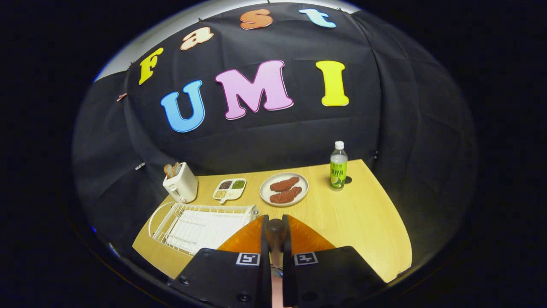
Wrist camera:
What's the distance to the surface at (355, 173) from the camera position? 55.0 centimetres.
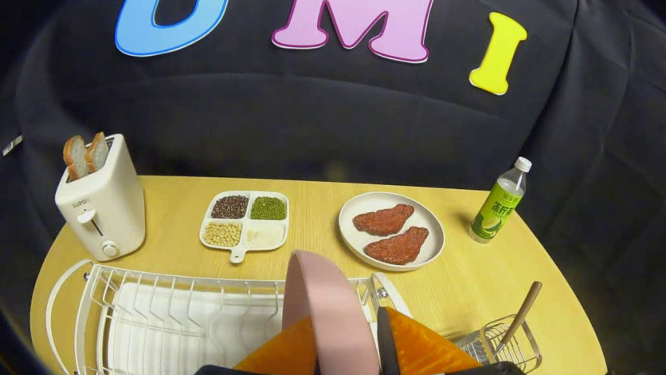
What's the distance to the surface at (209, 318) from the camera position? 27.9 centimetres.
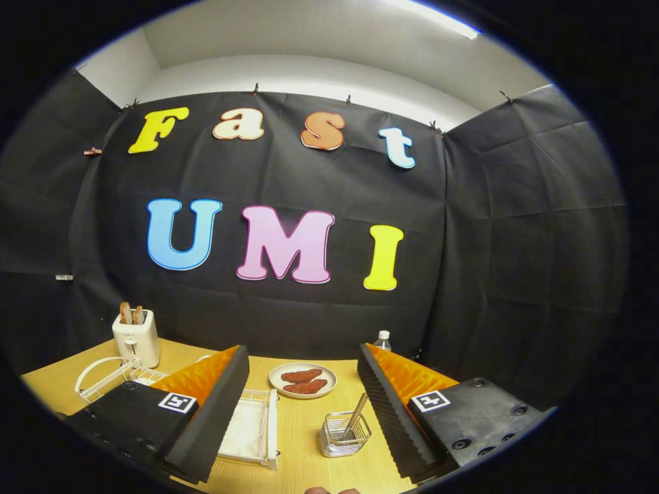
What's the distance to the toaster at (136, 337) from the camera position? 38.5 centimetres.
